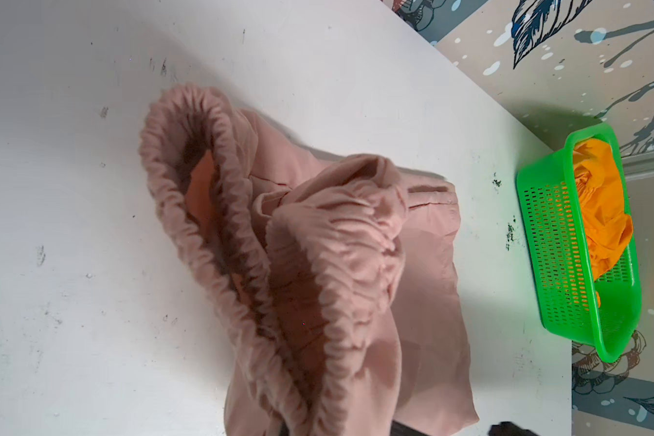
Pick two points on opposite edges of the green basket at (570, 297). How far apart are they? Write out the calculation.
Physical size: about 33.6 cm
Edges: (564, 147), (603, 360)
Size in the image = sqrt((603 - 564)^2 + (360 - 147)^2) = 217 px
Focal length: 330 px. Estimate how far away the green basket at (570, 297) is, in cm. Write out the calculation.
Depth = focal length * physical size / size in the image = 330 * 33.6 / 217 = 51.1 cm
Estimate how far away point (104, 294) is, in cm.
24.2
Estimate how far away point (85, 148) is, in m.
0.239
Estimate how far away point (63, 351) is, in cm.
22.7
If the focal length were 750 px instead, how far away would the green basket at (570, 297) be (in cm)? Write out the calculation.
Depth = focal length * physical size / size in the image = 750 * 33.6 / 217 = 116.1 cm
